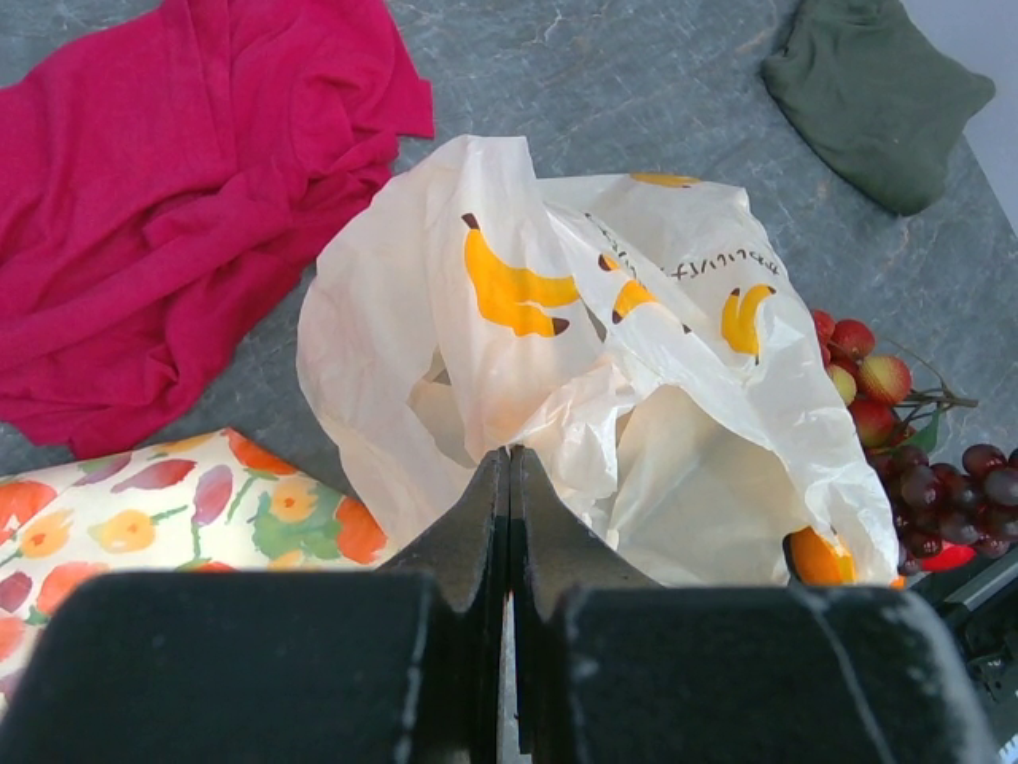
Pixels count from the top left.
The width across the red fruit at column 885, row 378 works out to 3.8 cm.
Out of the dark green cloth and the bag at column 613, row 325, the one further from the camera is the dark green cloth.
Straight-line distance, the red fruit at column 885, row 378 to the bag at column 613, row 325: 30.9 cm.
